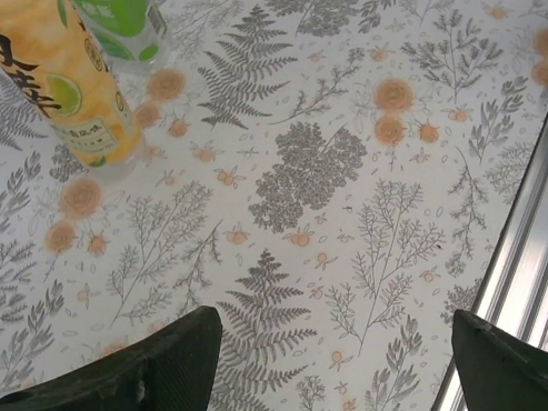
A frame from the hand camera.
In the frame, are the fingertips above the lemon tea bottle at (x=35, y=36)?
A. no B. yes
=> A
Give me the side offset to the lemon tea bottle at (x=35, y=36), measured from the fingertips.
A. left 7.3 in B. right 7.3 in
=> A
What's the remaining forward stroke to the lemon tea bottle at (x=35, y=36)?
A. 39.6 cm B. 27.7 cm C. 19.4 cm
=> C
